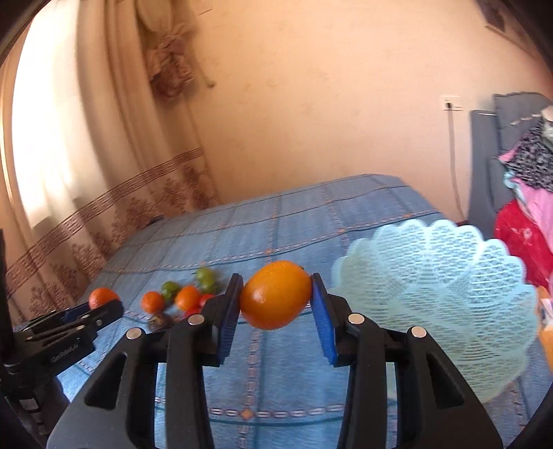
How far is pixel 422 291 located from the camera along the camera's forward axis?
188mm

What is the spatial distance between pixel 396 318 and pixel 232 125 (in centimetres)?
115.1

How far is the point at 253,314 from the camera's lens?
0.105 m

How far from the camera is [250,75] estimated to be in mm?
910

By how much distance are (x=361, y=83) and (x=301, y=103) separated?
0.348 metres

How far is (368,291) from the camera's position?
0.642 ft

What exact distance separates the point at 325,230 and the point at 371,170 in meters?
0.909

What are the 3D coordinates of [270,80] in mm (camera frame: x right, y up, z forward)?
(-18, 758, 916)

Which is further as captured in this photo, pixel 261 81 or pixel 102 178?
pixel 261 81

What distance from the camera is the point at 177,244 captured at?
464 millimetres

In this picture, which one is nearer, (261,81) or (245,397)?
(245,397)

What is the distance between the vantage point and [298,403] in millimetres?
138

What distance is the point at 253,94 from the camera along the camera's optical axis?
37.87 inches

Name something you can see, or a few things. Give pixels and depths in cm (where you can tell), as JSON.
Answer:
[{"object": "dark fruit", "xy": [160, 320], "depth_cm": 24.3}, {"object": "pale blue lace basket", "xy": [442, 294]}]

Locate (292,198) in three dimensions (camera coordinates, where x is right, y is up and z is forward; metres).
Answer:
(0.046, 0.072, 0.536)

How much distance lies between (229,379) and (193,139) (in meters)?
1.162

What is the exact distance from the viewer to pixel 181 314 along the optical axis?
10.85 inches

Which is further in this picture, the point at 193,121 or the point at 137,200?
the point at 193,121
